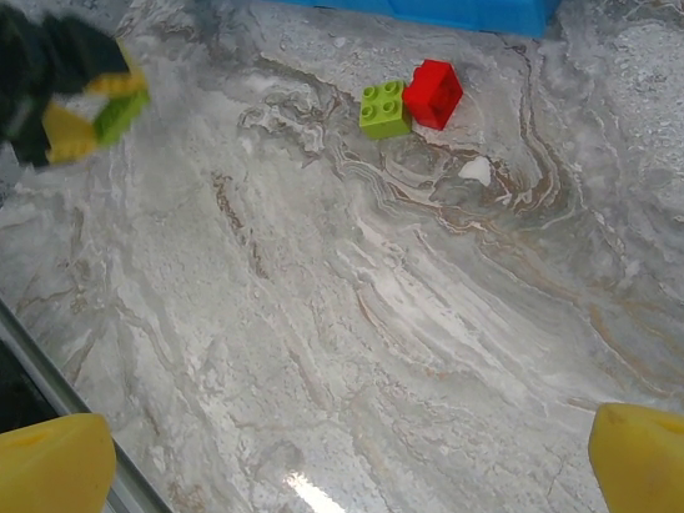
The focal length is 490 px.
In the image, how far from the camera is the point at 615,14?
0.293 metres

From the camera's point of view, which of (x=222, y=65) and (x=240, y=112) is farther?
(x=222, y=65)

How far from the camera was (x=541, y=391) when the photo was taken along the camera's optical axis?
0.247 meters

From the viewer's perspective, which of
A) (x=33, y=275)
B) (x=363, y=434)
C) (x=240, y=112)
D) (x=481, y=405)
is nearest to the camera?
(x=481, y=405)

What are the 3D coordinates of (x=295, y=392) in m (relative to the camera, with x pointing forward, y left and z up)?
(0.313, 0.030, -0.087)

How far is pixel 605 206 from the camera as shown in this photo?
26.0cm

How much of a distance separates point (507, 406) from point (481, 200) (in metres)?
0.120

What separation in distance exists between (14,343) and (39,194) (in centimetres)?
17.5

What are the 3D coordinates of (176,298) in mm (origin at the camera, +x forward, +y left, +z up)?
(392, 132, -34)

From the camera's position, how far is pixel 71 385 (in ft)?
1.373

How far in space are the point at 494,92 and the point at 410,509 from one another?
0.256m

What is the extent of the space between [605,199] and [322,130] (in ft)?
0.680

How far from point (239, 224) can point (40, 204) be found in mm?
302

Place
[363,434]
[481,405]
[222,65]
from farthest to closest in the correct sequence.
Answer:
[222,65]
[363,434]
[481,405]

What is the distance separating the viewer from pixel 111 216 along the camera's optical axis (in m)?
0.470

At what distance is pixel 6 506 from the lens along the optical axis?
6.8 cm

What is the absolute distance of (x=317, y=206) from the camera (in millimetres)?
354

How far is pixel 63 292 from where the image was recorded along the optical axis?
46.8 centimetres

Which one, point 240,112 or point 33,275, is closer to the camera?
point 240,112

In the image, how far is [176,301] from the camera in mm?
391

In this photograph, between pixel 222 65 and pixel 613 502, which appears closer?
pixel 613 502

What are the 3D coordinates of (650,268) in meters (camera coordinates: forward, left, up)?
(0.241, -0.155, -0.006)

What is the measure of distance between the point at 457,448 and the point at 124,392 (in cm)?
26.6
